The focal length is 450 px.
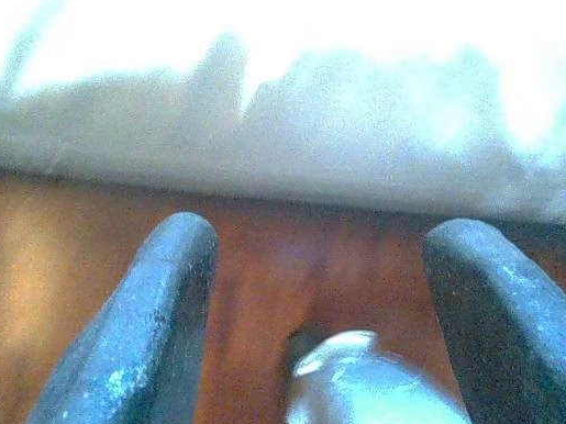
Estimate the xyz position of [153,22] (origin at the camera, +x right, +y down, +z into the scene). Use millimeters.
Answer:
(-47, -69, 164)

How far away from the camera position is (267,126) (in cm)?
20.3

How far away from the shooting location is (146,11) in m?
0.162

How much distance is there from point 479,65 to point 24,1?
18.2cm

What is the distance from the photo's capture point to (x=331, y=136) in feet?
0.692

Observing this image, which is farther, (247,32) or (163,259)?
(247,32)

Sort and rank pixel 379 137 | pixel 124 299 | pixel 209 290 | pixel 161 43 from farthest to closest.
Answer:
pixel 379 137 → pixel 161 43 → pixel 209 290 → pixel 124 299

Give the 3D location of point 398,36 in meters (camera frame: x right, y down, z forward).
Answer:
(0.045, -0.069, 0.176)

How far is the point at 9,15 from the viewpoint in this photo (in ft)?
0.530

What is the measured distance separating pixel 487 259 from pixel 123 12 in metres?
0.149

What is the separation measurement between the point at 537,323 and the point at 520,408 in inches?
0.53

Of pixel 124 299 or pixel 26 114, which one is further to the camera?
pixel 26 114

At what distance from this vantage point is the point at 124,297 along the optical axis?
66 millimetres

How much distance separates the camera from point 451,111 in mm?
210

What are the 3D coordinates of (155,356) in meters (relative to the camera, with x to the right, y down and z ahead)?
(-0.017, 0.020, 0.060)

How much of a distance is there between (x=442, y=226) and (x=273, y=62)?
10.7cm

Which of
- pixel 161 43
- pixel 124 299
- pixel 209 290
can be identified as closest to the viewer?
pixel 124 299

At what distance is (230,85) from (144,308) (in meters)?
0.137

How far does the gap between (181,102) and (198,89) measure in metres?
0.010

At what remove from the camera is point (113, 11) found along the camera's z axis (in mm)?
162

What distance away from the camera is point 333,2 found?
16.7 centimetres

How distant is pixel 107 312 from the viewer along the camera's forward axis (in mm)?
64

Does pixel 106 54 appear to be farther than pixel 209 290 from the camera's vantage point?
Yes
